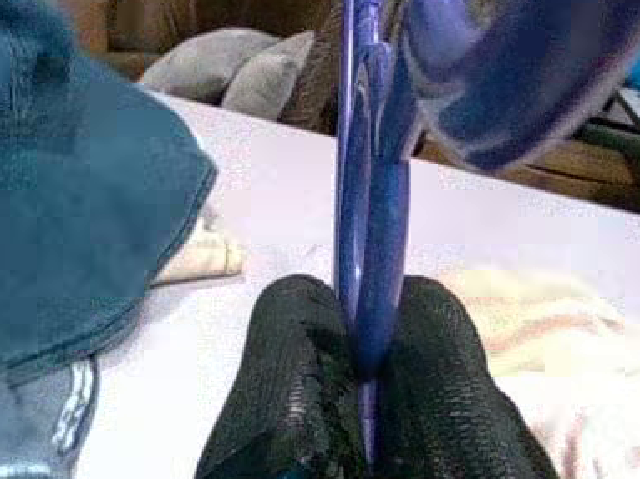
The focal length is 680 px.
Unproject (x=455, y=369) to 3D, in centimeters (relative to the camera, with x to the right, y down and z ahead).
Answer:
(1.4, 1.4, 7.1)

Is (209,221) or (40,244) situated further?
(209,221)

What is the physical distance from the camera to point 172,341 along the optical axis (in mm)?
347

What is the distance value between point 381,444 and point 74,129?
1.080 ft

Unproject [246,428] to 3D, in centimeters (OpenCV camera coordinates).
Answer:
(-0.7, 1.8, 6.3)

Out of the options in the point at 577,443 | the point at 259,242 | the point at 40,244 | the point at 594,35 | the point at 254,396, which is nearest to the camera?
the point at 594,35

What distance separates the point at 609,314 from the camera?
1.229ft

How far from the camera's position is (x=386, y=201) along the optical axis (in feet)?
0.258

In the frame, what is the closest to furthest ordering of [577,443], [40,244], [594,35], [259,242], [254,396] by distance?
[594,35]
[254,396]
[577,443]
[40,244]
[259,242]

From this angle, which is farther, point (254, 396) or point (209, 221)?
point (209, 221)

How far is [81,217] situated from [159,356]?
0.263 feet

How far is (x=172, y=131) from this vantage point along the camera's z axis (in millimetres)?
423

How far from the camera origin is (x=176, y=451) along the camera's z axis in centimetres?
27.9

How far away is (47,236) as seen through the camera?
0.315 meters

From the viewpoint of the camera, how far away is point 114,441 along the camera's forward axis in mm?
277

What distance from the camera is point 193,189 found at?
41.1 centimetres

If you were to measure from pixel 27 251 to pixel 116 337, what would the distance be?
62mm

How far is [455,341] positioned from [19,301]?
0.264 metres

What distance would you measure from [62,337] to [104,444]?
59mm

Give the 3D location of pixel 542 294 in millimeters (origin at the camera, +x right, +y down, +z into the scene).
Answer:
(126, 32, 384)

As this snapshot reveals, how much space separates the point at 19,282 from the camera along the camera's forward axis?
0.972 feet

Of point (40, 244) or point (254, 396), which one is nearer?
point (254, 396)
